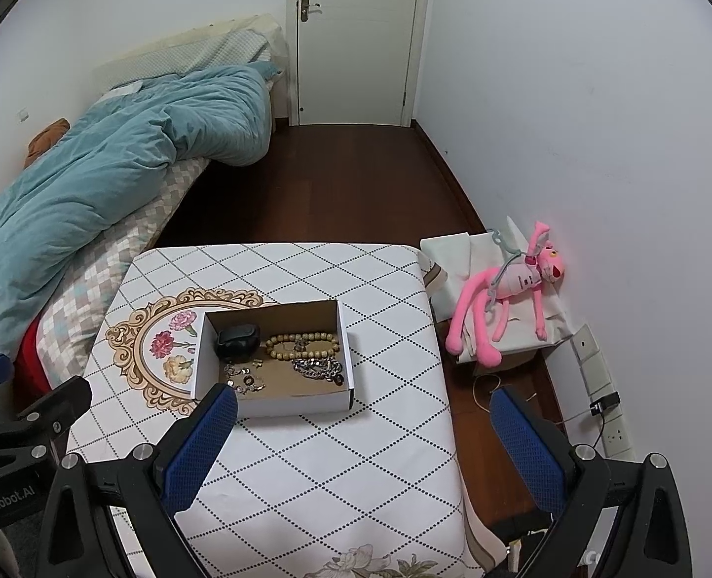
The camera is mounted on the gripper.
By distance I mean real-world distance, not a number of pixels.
how far point x=371, y=290 from point x=556, y=82
Roughly is fine.

They're about 82 centimeters apart.

Of point x=238, y=486 and point x=371, y=290, which lies nearer to the camera?

That's point x=238, y=486.

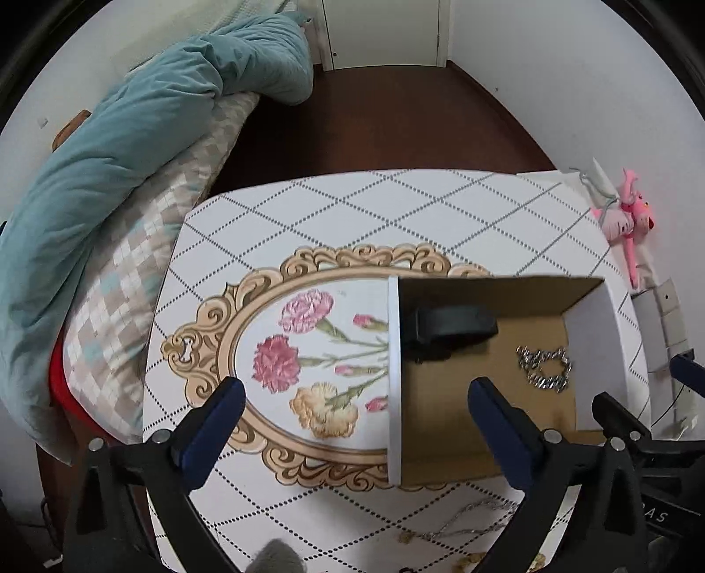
how far point x=404, y=483 from point x=501, y=172
Roughly is fine.

They're about 114 centimeters apart.

Of point x=501, y=172 and point x=228, y=267, which lies nearer to the camera?

That's point x=228, y=267.

